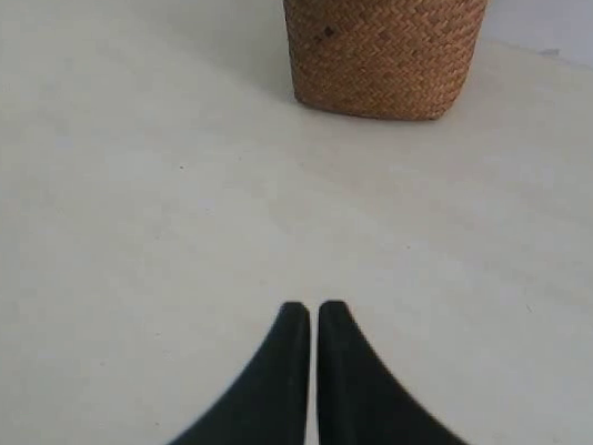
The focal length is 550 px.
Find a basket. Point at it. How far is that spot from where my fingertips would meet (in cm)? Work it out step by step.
Where the fingertips would meet: pixel (317, 338), depth ≈ 12.0 cm
Basket: pixel (383, 29), depth ≈ 49.9 cm
Forward = object depth - fingertip depth = 49.9 - 12.0 = 37.9 cm
Right of the fingertips ≈ 5.8 cm
Down from the fingertips ≈ -18.1 cm
Total distance = √(forward² + right² + down²) = √(37.9² + 5.8² + (-18.1)²) = 42.4 cm
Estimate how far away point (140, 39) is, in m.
0.741
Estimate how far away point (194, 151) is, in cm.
56.0
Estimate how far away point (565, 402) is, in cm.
35.6
